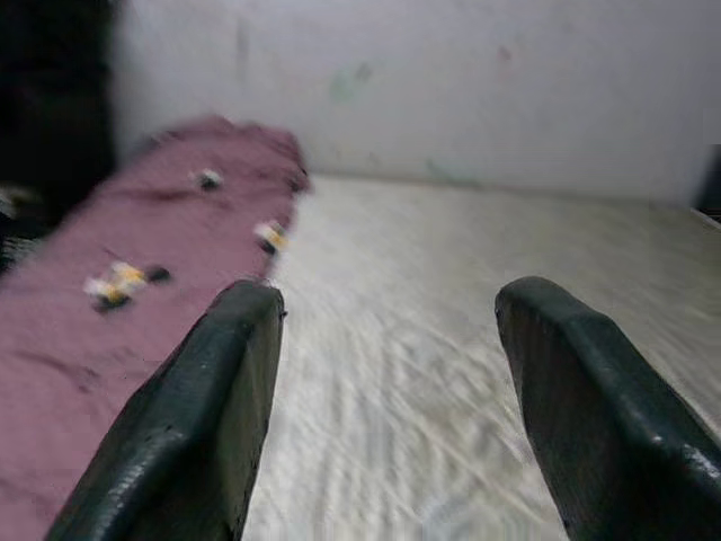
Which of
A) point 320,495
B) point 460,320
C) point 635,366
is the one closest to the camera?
point 635,366

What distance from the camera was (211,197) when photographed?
1.081 m

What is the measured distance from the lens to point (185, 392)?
0.062 meters

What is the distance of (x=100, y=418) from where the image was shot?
0.550 m

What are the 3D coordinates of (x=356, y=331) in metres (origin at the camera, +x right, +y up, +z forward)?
(-0.008, -0.111, 0.762)

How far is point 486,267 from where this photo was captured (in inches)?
38.77

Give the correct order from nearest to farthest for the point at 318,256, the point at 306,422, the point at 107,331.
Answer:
the point at 306,422 < the point at 107,331 < the point at 318,256

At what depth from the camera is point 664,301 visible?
36.79 inches

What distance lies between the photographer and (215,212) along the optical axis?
1.040 m

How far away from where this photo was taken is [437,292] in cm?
88.5

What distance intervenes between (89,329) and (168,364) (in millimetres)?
740

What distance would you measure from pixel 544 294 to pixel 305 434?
1.779 ft

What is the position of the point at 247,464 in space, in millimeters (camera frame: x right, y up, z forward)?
(-19, -33, 77)

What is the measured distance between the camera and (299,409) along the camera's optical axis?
24.05 inches

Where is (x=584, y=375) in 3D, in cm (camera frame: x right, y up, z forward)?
(3.3, -1.6, 6.8)

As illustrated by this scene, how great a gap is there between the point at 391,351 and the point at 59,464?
0.446m

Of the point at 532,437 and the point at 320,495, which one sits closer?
the point at 532,437

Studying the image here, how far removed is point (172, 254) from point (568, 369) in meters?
0.905

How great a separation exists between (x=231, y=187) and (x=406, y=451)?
2.611 feet

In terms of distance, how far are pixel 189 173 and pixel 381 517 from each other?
0.933 meters

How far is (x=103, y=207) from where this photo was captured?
1.005 metres

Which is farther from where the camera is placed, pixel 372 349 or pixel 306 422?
pixel 372 349

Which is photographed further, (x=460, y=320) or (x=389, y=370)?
(x=460, y=320)
